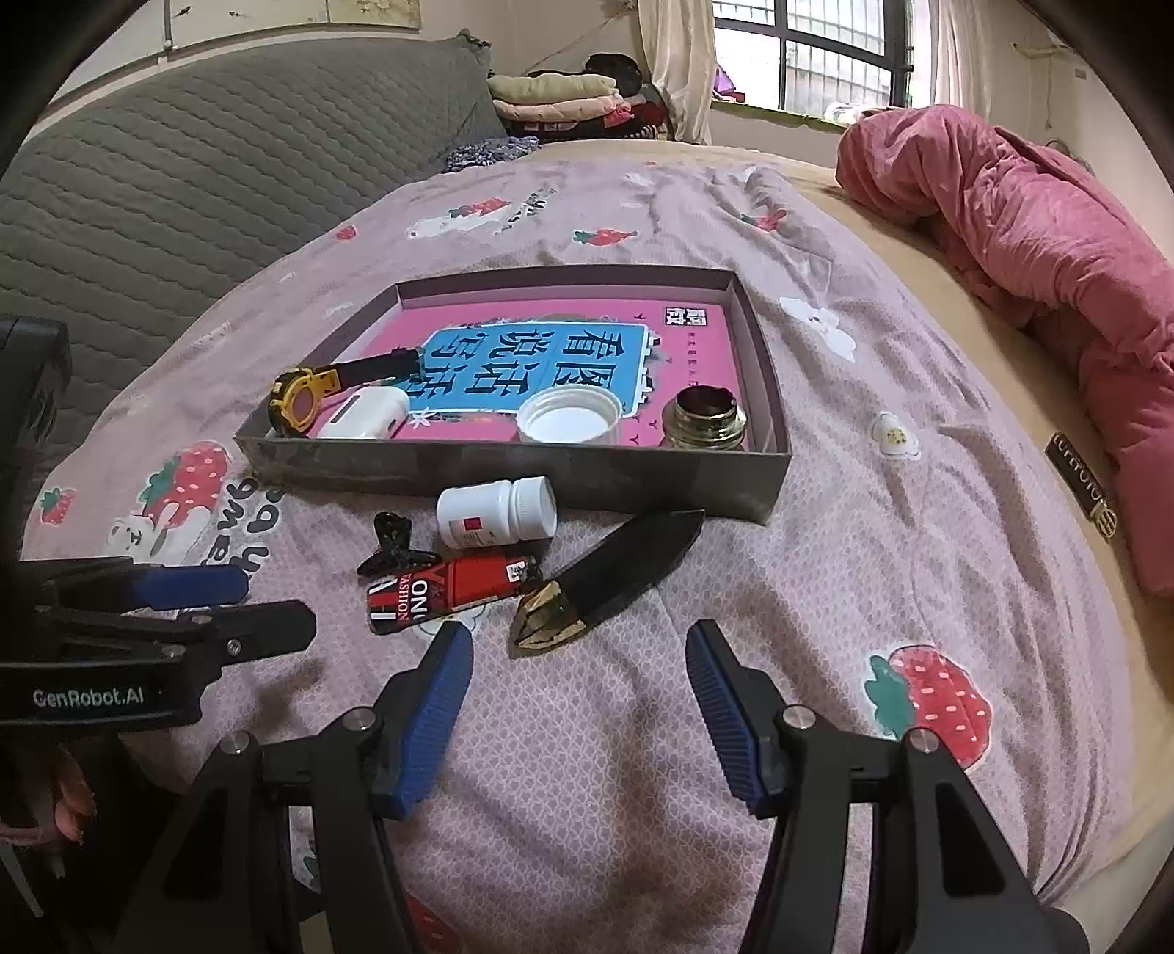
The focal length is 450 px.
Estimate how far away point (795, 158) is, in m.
1.825
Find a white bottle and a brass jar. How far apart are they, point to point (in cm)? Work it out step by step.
White bottle: pixel (494, 511), depth ≈ 17.7 cm
Brass jar: pixel (704, 420), depth ≈ 17.3 cm
Difference in the image plane ≈ 9.1 cm
Depth difference = 17.7 − 17.3 = 0.4 cm
Straight-line distance = √(difference in the image plane² + depth difference²) = √(9.1² + 0.4²) = 9.1 cm
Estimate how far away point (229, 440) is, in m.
0.264
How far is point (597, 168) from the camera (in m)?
0.678
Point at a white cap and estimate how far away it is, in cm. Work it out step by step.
Pixel: (567, 414)
Edges: (517, 414), (621, 414)
Apparent span = 621 − 517 = 104 px
True span ≈ 5.1 cm
Distance = focal length × true span ÷ apparent span = 450 × 5.1 ÷ 104 = 22.1 cm
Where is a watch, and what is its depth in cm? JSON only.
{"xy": [301, 396], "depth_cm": 24.0}
